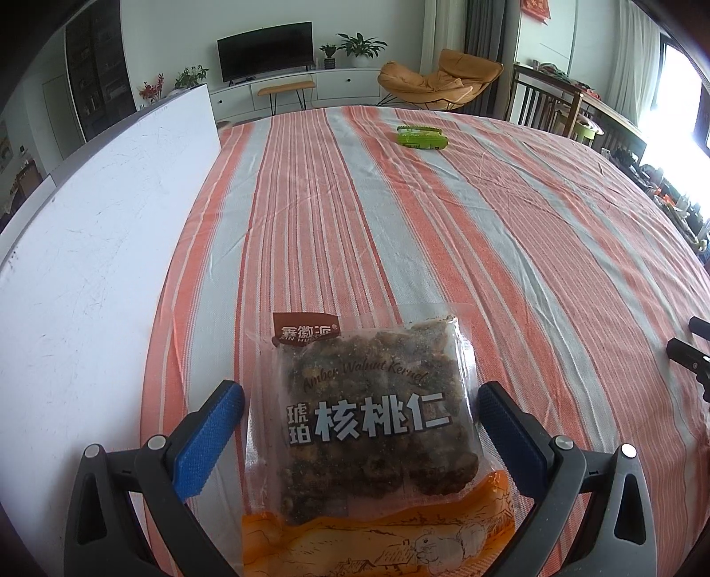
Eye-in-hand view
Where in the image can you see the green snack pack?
column 422, row 136
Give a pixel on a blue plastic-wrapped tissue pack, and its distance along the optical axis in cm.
No blue plastic-wrapped tissue pack in this image.
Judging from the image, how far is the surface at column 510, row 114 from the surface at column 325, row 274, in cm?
239.7
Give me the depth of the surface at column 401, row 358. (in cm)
9.6
